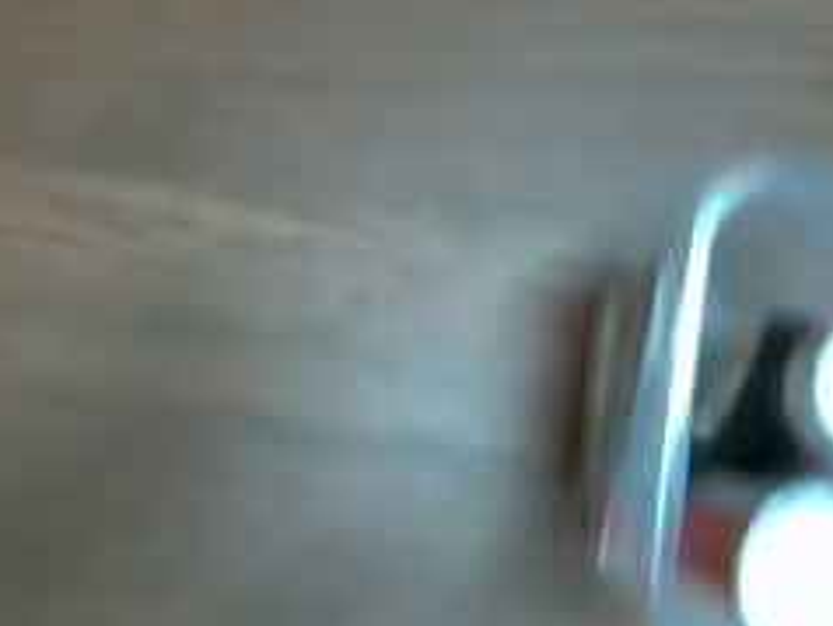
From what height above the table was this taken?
0.378 m

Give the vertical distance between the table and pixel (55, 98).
0.000 m

